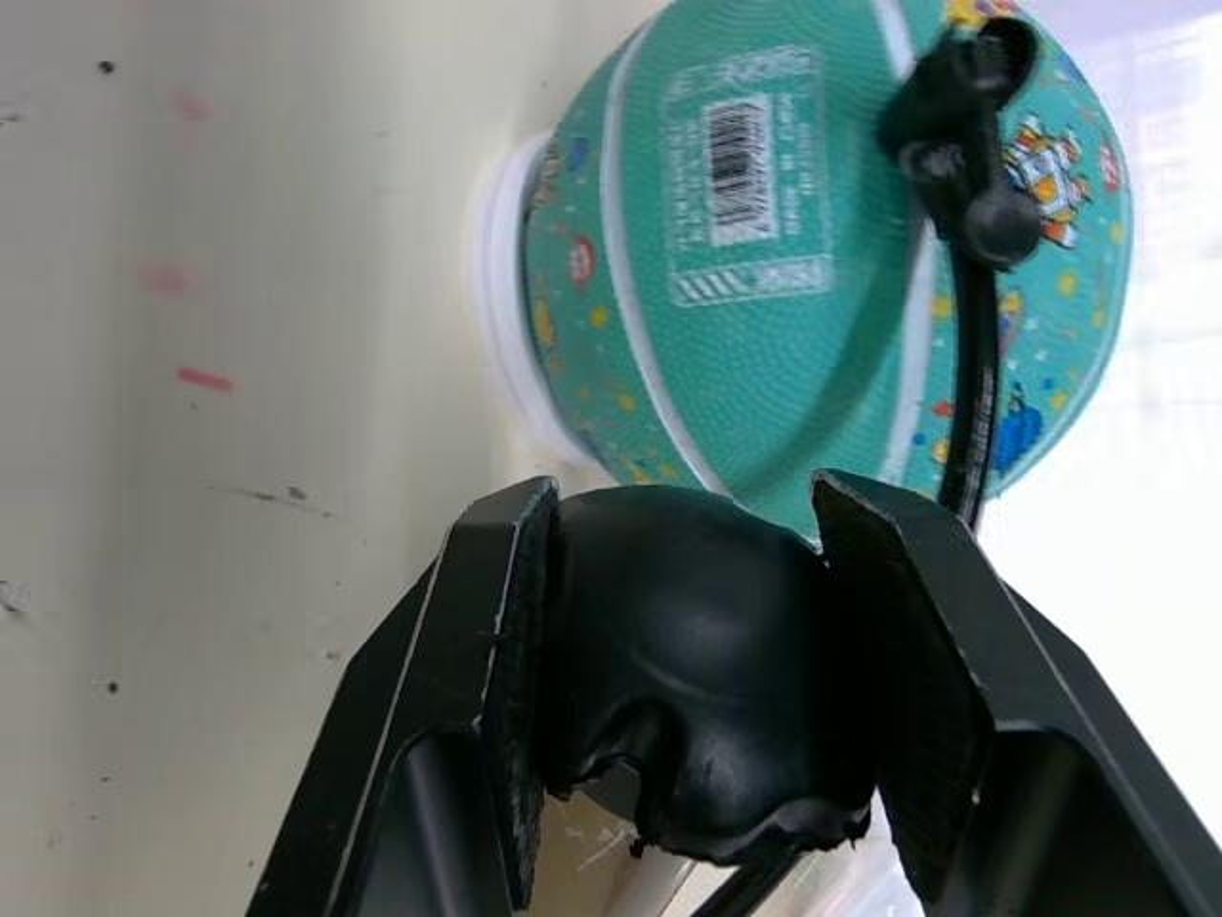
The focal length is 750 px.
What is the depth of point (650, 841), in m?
0.070
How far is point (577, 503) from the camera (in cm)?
9.6
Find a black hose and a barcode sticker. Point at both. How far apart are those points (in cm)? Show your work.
Black hose: at (978, 377), depth ≈ 13.7 cm
Barcode sticker: at (736, 125), depth ≈ 16.2 cm
Difference in the image plane ≈ 7.0 cm
Depth difference = 16.2 - 13.7 = 2.5 cm
Distance = √(difference in the image plane² + depth difference²) = √(7.0² + 2.5²) = 7.4 cm
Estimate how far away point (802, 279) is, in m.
0.163
